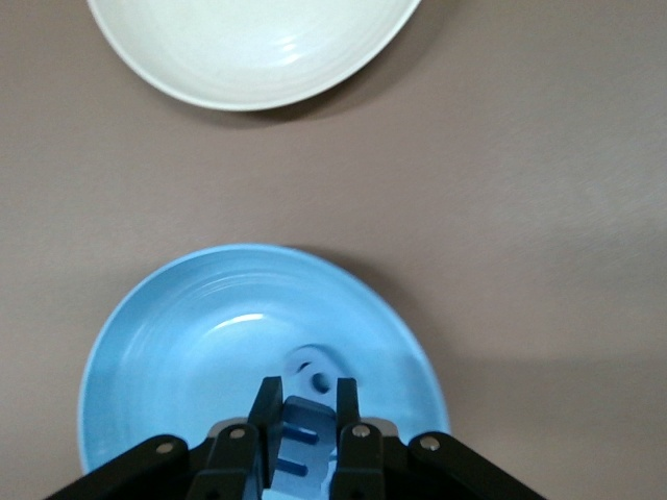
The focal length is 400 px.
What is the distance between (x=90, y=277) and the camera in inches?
10.07

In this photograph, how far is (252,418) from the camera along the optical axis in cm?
12.8

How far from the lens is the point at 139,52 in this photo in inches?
8.91

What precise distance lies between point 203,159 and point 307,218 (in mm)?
73

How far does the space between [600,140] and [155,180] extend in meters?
0.25

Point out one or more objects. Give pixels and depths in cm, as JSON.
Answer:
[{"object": "small blue letter", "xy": [298, 435], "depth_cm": 15.0}]

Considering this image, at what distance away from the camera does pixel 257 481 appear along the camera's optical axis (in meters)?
0.11

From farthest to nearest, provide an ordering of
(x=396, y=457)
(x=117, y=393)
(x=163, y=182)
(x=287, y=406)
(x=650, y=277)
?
(x=163, y=182) > (x=117, y=393) > (x=650, y=277) > (x=287, y=406) > (x=396, y=457)

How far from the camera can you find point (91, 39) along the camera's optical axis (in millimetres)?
254

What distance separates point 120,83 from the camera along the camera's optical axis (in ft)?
0.82

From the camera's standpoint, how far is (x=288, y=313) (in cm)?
21.9

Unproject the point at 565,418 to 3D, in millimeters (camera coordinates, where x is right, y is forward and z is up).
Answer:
(118, 205, -85)

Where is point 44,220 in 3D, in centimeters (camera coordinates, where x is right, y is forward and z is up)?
(-19.1, 26.2, 2.1)

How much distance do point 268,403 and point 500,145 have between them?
0.555 ft

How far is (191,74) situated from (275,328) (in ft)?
0.50

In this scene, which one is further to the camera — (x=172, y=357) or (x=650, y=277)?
(x=172, y=357)

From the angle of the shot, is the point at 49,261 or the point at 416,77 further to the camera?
the point at 49,261

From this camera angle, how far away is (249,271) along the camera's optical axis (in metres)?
0.21
